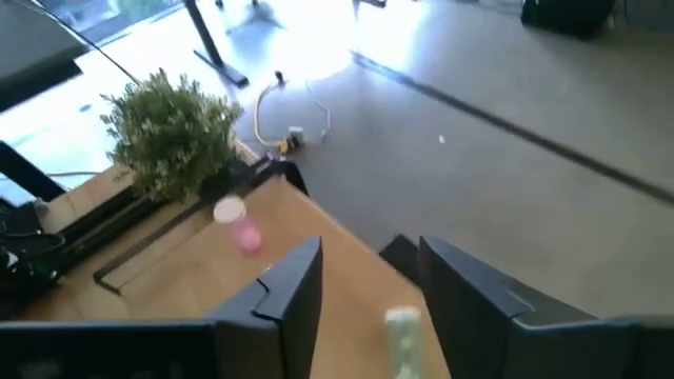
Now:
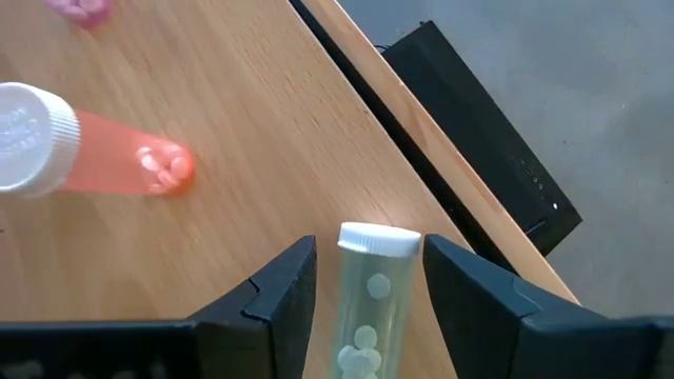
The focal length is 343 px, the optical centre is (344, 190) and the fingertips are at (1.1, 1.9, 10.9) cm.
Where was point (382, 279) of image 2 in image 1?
[406, 339]
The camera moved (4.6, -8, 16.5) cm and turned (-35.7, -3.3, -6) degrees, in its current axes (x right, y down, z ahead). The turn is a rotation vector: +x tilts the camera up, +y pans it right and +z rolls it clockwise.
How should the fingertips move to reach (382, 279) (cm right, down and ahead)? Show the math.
Match in image 1: (406, 339)
Lens distortion: small
Corrected for the turn = (406, 339) rotated by (35.7, 3.3, 6) degrees = (418, 123)
Disparity in y = 123 - 279 = -156 px
Pixels from centre = 123 - 190 = -67 px
Depth = (focal length * move down - pixels from centre * move ahead) / disparity = (343 * (-8) - (-67) * 16.5) / (-156) = (-2744 - (-1105.5)) / (-156) = -1638.5 / (-156) = 10.5 cm
Right of the camera = (x - centre x) * depth / focal length = (382 - 344) * 10.5 / 343 = 1.2 cm
Down from the camera = (y - centre y) * depth / focal length = (279 - 190) * 10.5 / 343 = 2.7 cm
Offset = (right, down, depth) - fingertips = (1.2, 2.7, 10.5) - (1.1, 1.9, 10.9) = (0.1, 0.8, -0.4) cm
Between the fingers? yes
